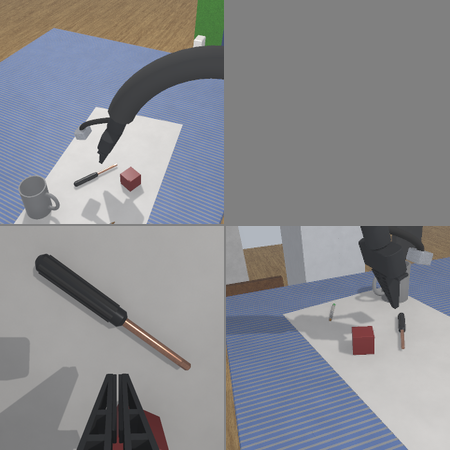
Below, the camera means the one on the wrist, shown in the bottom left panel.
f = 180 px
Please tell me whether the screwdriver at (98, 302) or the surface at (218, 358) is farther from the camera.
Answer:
The more distant is the surface at (218, 358).
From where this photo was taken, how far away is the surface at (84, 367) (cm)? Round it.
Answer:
Roughly 17 cm.
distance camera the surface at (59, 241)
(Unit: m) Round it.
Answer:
The camera is 0.14 m from the surface at (59, 241).
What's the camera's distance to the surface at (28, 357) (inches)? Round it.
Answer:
7 in.
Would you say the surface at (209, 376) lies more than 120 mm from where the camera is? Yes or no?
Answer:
yes
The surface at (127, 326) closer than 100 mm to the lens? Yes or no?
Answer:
no
